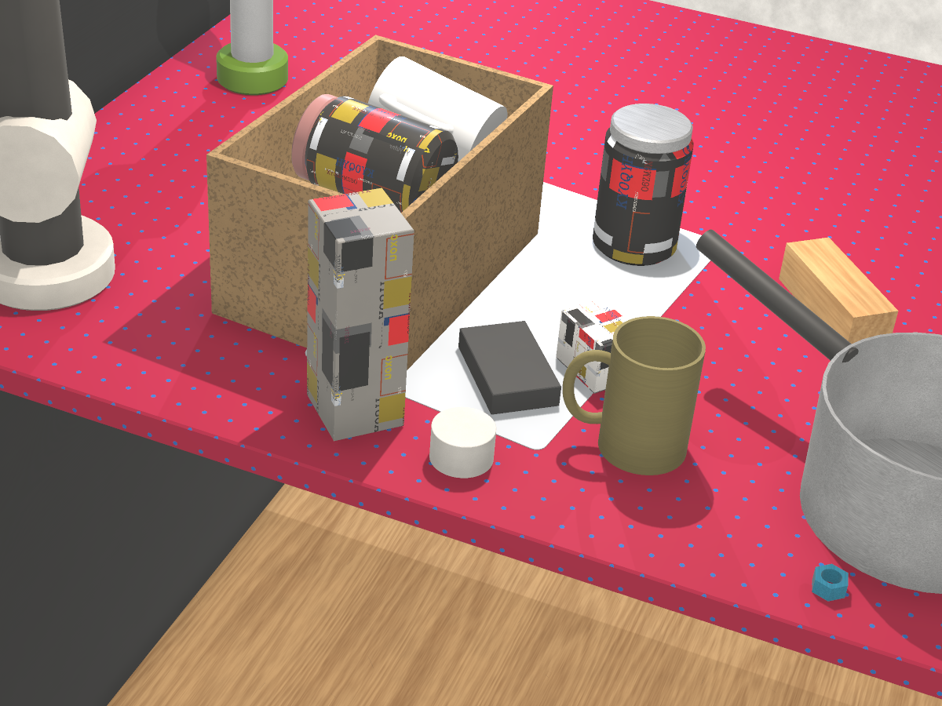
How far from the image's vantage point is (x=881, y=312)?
60.21 inches

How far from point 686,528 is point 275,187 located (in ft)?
1.502

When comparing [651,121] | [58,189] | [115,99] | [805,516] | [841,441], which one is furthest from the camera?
[115,99]

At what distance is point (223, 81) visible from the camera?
6.222 feet

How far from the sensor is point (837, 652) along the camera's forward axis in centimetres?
124.5

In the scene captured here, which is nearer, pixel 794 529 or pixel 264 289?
pixel 794 529

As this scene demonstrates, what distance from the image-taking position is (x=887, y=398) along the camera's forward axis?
1.410m

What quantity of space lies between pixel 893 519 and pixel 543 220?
22.92 inches

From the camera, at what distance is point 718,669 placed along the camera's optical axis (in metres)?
2.431

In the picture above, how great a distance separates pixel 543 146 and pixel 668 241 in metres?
0.158

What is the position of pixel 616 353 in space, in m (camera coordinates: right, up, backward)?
(0.120, 0.000, -1.336)

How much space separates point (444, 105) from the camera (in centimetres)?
152.9

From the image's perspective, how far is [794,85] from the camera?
2011 mm

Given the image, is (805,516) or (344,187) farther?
(344,187)

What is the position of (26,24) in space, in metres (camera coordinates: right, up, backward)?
(-0.378, 0.279, -1.378)

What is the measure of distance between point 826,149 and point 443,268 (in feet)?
2.019

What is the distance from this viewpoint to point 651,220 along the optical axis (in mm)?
1609

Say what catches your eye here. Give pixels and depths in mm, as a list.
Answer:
- jar (370,150): 1453 mm
- box (358,311): 1318 mm
